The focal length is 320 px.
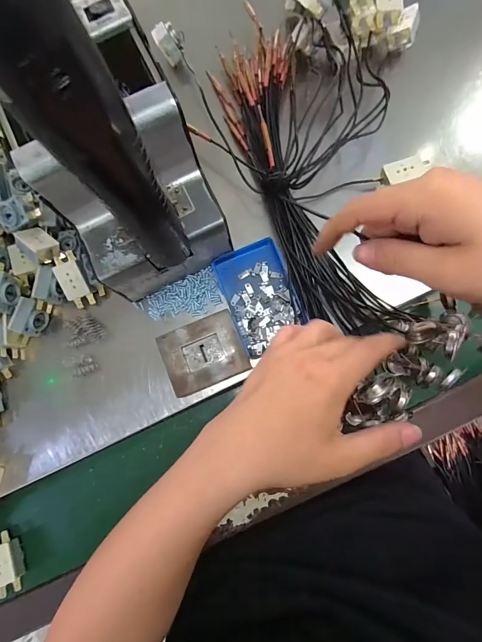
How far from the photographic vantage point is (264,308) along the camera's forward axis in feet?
1.107

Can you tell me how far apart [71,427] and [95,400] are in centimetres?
3.7

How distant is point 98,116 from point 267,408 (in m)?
0.175

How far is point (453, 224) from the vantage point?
168 millimetres

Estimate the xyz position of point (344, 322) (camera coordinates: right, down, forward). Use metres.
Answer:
(0.108, 0.002, 0.327)

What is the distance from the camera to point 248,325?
1.094ft

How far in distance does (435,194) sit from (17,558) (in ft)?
1.589

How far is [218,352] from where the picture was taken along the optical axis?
1.044 ft

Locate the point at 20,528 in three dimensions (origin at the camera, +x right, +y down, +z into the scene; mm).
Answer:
(-239, 227, 340)

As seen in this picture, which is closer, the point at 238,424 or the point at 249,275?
the point at 238,424

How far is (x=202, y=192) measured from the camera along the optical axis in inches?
11.28

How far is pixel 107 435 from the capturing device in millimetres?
332

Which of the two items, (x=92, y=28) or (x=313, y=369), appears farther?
(x=92, y=28)

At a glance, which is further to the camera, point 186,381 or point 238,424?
point 186,381

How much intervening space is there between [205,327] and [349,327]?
0.485 ft

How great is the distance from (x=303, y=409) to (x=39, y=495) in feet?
1.069

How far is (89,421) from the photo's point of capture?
1.109ft

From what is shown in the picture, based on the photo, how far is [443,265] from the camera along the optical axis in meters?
0.175

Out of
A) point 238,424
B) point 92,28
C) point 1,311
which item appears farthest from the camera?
point 1,311

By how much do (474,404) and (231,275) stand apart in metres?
0.297

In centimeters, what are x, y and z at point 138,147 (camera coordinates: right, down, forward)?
(-5.0, -8.4, 16.2)

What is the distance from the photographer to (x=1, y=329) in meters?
0.337

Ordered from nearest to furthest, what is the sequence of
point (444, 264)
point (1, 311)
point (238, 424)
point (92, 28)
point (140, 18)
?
1. point (444, 264)
2. point (238, 424)
3. point (92, 28)
4. point (1, 311)
5. point (140, 18)
